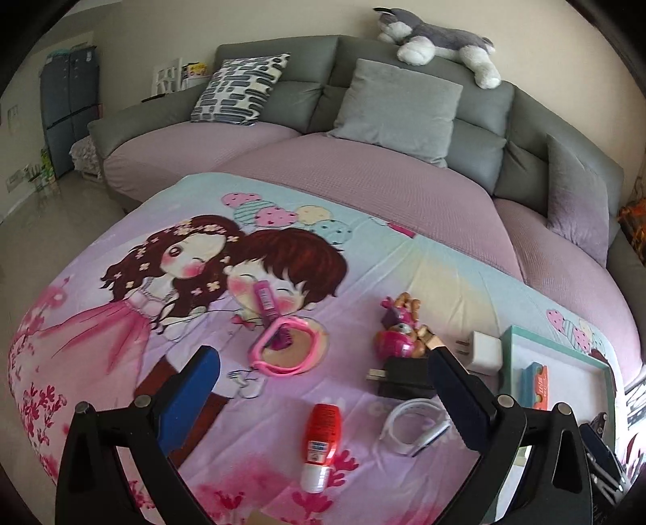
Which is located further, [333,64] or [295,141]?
[333,64]

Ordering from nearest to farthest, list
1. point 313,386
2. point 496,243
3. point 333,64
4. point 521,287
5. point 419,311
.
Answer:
point 313,386 < point 419,311 < point 521,287 < point 496,243 < point 333,64

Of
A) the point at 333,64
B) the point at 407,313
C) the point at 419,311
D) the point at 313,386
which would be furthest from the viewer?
the point at 333,64

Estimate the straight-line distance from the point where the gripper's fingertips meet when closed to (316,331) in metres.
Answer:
0.12

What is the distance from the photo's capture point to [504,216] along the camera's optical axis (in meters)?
0.63

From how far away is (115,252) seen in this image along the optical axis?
27.1 centimetres

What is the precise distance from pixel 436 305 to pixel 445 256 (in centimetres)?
11.2

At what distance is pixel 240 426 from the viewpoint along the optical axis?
0.17 meters

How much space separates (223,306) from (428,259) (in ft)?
0.93

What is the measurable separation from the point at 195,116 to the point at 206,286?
1.06 meters

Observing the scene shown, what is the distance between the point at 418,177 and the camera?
1.880ft

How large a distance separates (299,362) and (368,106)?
79.5cm

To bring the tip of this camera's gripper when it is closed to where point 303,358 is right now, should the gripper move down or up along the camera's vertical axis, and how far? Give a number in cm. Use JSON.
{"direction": "down", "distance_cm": 4.0}

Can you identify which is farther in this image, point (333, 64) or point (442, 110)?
point (333, 64)

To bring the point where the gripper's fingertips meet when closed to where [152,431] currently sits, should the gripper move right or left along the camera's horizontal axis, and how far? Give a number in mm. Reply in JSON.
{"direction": "left", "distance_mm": 51}

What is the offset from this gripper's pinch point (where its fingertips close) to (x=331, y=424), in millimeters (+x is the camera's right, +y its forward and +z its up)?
(8, 37, -78)

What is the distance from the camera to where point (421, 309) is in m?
0.27

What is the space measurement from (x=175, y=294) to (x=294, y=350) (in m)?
0.15

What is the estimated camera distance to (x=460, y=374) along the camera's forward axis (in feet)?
0.27

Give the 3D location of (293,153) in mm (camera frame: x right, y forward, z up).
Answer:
(-74, 594, 328)

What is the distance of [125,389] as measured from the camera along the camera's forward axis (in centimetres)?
16.2

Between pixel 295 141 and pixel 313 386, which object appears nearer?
pixel 313 386

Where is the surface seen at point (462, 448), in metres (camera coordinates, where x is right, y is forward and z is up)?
(0.133, 0.166, -0.161)

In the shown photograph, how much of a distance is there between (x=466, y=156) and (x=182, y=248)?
0.92 m

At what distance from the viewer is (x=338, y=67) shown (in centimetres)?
81.0

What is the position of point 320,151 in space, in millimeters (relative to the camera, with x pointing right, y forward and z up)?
(-4, 622, 350)

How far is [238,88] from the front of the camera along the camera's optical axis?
2.462ft
